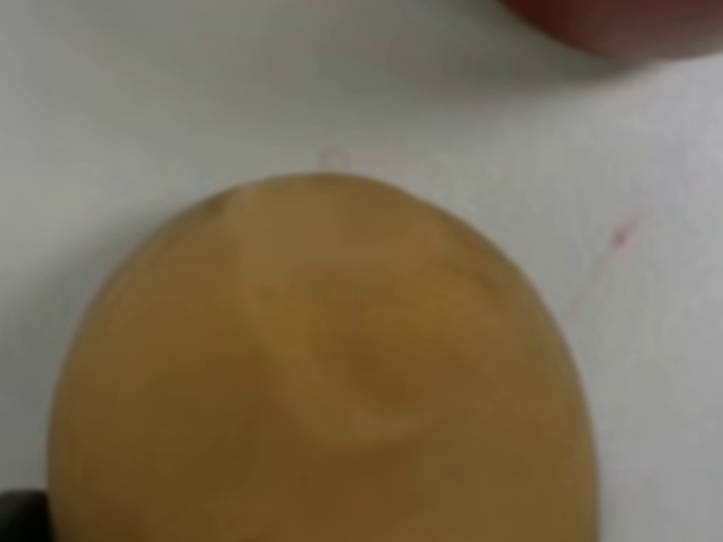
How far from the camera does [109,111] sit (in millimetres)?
136

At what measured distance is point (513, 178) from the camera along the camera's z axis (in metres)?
0.143

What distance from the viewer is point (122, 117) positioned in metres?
0.136

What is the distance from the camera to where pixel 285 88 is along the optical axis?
0.456ft

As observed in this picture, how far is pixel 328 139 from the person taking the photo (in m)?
0.140

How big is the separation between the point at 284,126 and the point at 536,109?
3.6 cm

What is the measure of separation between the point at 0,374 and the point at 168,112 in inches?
1.61

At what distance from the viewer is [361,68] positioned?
5.51 inches

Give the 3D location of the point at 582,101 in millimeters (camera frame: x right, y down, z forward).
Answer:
(32, -25, 143)

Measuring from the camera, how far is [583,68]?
0.142 meters

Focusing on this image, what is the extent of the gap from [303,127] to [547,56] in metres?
0.036

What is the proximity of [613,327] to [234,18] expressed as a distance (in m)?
0.069

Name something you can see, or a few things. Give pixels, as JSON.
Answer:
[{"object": "tan egg-shaped potato", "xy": [326, 422]}]

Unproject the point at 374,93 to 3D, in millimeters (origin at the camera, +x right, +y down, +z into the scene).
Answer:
(2, -25, 140)

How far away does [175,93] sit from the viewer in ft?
0.449
